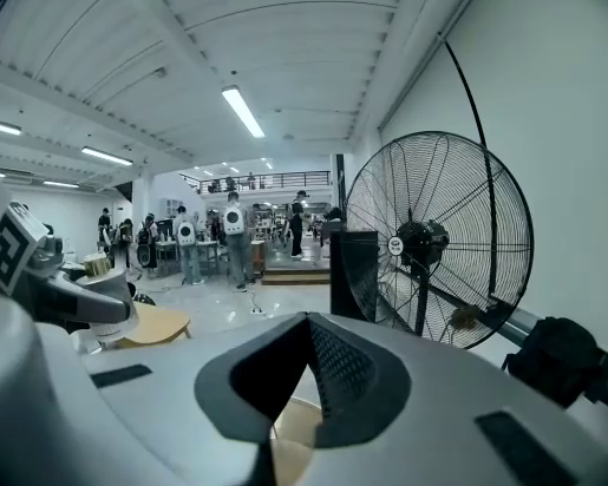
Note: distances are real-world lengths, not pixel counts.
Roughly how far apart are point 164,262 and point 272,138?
4.294 meters

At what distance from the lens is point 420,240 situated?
23.30 inches

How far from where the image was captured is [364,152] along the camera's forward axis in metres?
2.989

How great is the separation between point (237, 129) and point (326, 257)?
3337mm

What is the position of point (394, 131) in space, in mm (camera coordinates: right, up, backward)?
(1328, 1601, -2111)

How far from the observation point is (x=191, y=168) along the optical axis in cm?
396.2

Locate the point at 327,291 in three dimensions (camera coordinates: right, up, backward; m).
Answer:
(0.406, -0.855, -3.047)

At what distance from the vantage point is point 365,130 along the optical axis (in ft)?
9.032

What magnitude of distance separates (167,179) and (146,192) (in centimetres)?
72.1

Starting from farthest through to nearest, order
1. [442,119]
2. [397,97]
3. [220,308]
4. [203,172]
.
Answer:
[203,172]
[220,308]
[397,97]
[442,119]

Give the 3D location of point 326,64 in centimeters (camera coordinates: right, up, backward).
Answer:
(27.3, 224.0, -159.2)

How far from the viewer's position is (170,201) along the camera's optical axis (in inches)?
174.56

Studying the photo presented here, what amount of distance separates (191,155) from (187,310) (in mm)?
3756

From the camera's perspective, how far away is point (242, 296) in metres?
2.911

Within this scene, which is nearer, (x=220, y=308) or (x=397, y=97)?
(x=397, y=97)

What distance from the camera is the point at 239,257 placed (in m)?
3.189

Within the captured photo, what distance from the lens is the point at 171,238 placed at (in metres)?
4.250

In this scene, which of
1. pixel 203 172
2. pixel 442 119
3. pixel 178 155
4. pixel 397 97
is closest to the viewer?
pixel 442 119

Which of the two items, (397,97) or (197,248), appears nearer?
(397,97)

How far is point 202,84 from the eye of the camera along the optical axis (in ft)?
5.527

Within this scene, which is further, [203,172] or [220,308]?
[203,172]

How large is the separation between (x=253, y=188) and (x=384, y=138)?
3.243 metres

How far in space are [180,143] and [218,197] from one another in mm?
1649
